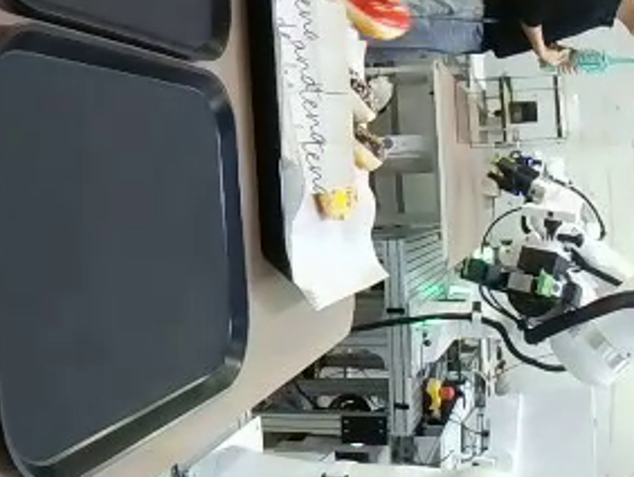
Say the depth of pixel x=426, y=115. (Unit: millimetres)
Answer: 2644 mm
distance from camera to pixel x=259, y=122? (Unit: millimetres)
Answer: 766 mm
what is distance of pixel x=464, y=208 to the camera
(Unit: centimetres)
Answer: 274.8 cm
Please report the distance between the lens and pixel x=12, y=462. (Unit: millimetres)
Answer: 397 mm
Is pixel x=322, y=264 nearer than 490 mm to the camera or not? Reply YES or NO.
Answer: NO
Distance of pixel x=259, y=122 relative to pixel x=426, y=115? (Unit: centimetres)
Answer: 194.4 cm
